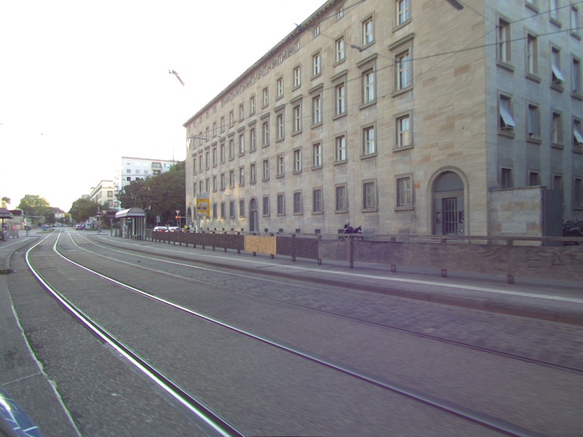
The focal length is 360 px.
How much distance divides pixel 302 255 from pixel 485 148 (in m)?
13.9

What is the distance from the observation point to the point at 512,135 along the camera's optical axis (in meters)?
21.7

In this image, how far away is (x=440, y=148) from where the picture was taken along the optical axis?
2271 centimetres

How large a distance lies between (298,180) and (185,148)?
1601 inches

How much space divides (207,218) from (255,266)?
4383 cm

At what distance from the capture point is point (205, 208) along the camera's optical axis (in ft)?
179

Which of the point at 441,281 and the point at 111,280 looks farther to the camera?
the point at 111,280

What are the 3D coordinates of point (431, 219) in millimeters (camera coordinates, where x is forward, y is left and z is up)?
(23275, -8951, -34)

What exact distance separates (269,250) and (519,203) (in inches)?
545

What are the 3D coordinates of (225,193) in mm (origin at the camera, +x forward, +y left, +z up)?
(52735, 9668, 3526)

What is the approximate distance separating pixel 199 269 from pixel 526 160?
2101 centimetres

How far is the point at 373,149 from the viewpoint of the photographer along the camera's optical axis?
28346 millimetres

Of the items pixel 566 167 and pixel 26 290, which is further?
pixel 566 167

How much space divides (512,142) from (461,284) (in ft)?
58.8

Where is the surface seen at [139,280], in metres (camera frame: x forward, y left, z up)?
(10.19, 4.27, -1.69)

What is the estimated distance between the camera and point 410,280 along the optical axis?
8449mm

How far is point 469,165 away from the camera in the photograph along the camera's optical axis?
21127 mm

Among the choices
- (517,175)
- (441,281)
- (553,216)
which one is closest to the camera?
(441,281)

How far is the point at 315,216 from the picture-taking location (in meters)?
33.7

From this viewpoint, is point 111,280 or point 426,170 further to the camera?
point 426,170

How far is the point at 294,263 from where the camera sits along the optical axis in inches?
507

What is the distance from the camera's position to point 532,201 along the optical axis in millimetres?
18641

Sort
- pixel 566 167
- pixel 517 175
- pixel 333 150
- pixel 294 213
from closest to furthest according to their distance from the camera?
pixel 517 175, pixel 566 167, pixel 333 150, pixel 294 213
